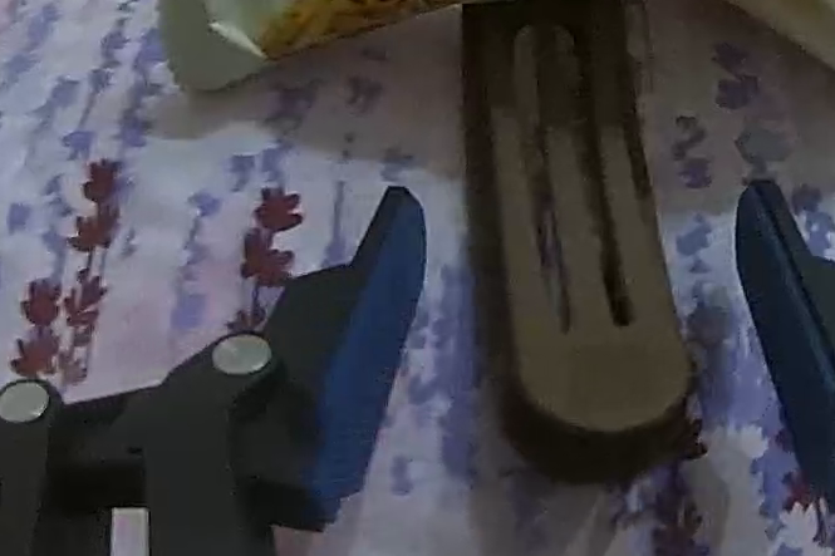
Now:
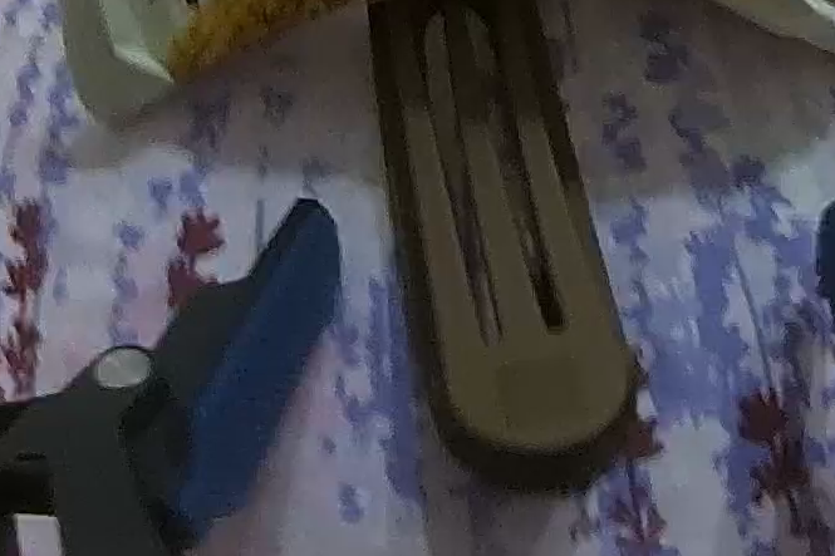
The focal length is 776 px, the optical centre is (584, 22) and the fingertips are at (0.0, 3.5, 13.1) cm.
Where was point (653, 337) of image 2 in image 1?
[707, 344]
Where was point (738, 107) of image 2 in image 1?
[801, 139]
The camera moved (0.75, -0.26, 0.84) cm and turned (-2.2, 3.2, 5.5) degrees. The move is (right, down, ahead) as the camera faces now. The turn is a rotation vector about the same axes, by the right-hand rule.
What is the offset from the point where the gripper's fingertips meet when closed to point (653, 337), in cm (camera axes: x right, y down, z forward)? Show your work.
In image 1: (707, 344)
Lens distortion: too large to triangulate
Estimated depth ≈ 11.7 cm
Right of the camera ≈ 1.1 cm
Down from the camera ≈ 5.1 cm
Offset = (right, down, depth) − fingertips = (1.1, 5.1, 11.7) − (0.0, 3.5, 13.1) = (1.1, 1.6, -1.4) cm
Would closing now pinch that exact spot? maybe
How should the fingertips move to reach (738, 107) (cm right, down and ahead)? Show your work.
In image 1: (801, 139)
Lens distortion: too large to triangulate
Estimated depth ≈ 14.4 cm
Right of the camera = (x − centre x) × depth / focal length = (738 − 584) × 14.4 / 776 = 2.9 cm
Down from the camera = (y − centre y) × depth / focal length = (107 − 22) × 14.4 / 776 = 1.6 cm
Offset = (right, down, depth) − fingertips = (2.9, 1.6, 14.4) − (0.0, 3.5, 13.1) = (2.9, -1.9, 1.3) cm
Would closing now pinch that exact spot? no
